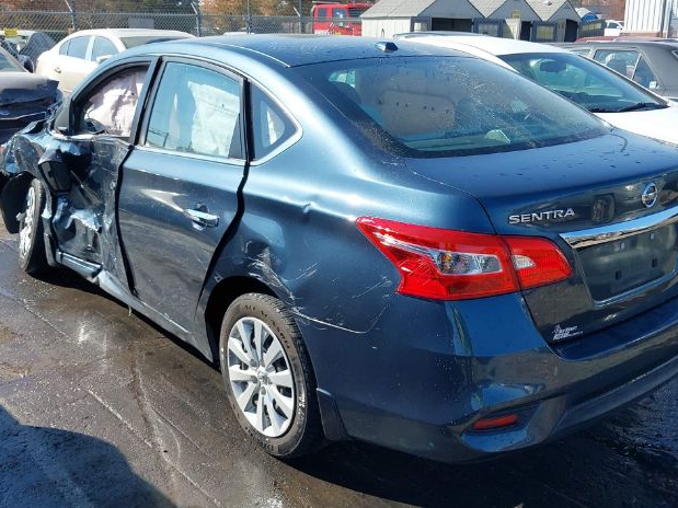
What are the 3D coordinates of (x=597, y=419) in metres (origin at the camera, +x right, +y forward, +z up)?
(0.91, 2.51, -0.59)

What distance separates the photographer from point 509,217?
228cm

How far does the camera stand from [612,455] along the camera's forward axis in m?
3.09

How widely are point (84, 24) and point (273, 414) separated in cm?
2738

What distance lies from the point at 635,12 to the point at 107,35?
43.3m

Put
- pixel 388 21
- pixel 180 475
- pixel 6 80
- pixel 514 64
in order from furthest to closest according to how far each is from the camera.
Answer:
pixel 388 21
pixel 6 80
pixel 514 64
pixel 180 475

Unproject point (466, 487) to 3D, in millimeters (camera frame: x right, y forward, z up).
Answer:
(517, 2903, -950)

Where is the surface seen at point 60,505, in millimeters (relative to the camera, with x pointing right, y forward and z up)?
(-1090, 2855, -986)

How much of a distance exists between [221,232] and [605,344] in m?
1.56

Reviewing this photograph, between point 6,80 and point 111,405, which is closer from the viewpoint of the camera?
point 111,405

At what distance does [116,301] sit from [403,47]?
106 inches

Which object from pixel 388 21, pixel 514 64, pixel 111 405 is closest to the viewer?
pixel 111 405

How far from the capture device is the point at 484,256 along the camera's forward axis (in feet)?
7.40

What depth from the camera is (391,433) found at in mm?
2454

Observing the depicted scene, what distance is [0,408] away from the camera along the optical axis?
3.60m

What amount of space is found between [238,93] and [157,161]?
0.60m

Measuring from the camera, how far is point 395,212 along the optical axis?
2.36 meters

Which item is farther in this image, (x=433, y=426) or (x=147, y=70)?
(x=147, y=70)

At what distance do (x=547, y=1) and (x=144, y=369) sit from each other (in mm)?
44313

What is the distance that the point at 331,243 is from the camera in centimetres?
252

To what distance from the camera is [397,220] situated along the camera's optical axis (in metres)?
2.34

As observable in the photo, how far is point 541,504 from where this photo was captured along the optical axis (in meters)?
2.78

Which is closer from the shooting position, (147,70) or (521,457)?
(521,457)
